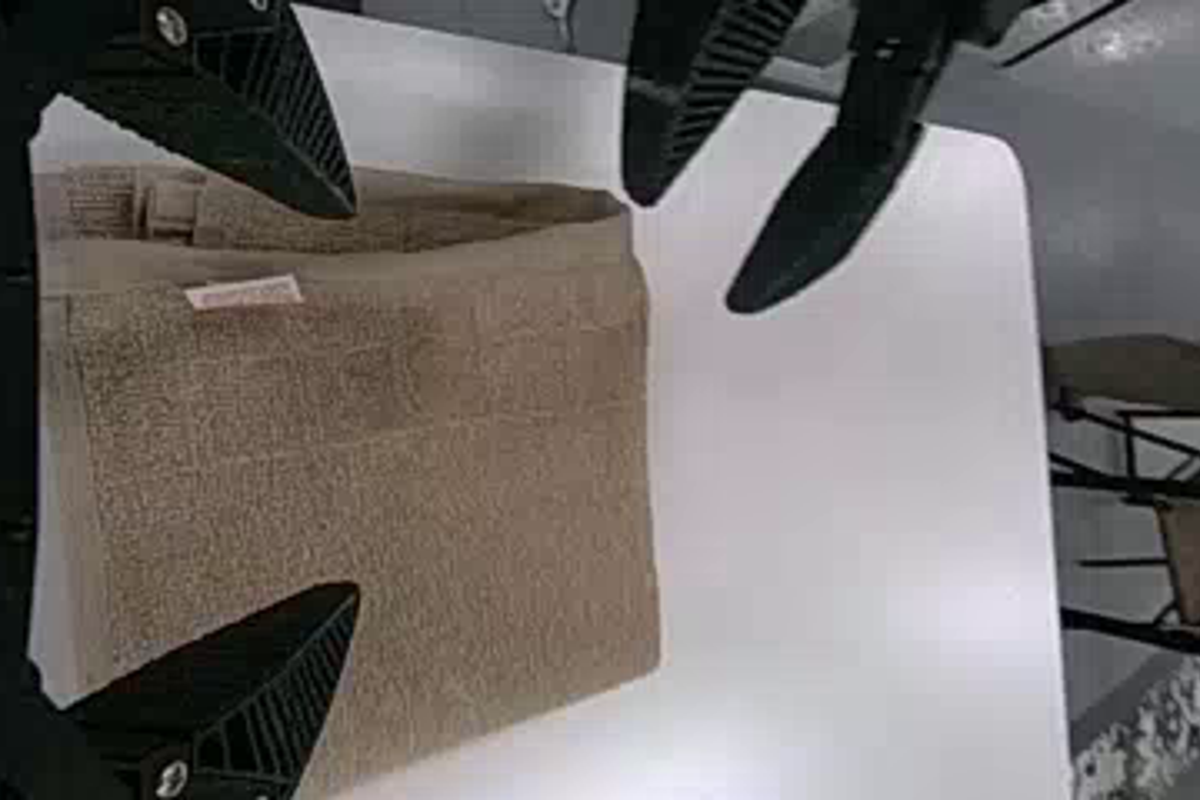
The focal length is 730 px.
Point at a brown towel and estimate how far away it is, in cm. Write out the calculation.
Position in the image: (381, 435)
Endpoints: (59, 488), (645, 464)
Apparent size = √((645 − 59)² + (488 − 464)²) = 586 px
Real size ≈ 19.4 cm
Depth = focal length × real size ÷ apparent size = 730 × 19.4 ÷ 586 = 24.2 cm
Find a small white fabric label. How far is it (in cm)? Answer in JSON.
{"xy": [271, 291], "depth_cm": 22.8}
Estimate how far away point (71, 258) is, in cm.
19.9
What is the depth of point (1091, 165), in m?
2.481
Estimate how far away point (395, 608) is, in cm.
24.6
